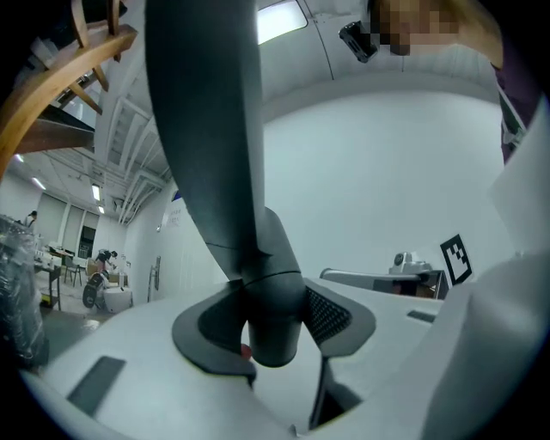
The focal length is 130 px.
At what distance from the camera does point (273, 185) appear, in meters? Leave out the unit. 0.698
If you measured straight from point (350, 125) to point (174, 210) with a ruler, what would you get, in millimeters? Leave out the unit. 1671
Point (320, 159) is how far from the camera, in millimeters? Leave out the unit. 615
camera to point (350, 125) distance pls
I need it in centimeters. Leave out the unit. 59.6
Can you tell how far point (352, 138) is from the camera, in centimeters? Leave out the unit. 56.7
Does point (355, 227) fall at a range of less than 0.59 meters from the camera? yes
